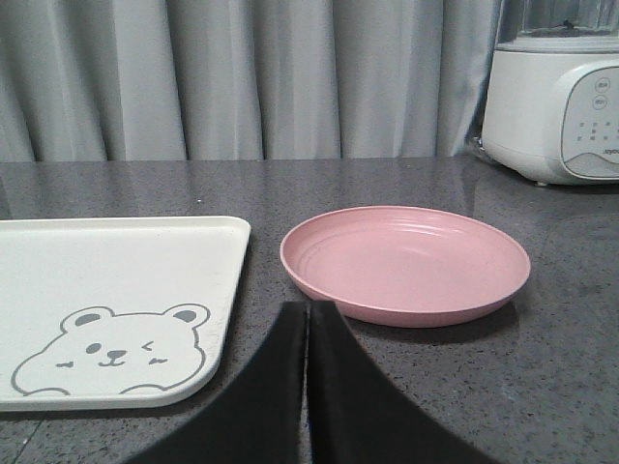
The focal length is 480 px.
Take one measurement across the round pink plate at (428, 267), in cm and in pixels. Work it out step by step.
True size ≈ 18.7 cm
Edge pixels: (281, 258), (528, 274)
Size in pixels = √((528 - 281)² + (274 - 258)²) = 248 px
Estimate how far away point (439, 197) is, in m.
0.60
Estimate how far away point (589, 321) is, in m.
0.35
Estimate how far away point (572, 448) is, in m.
0.24
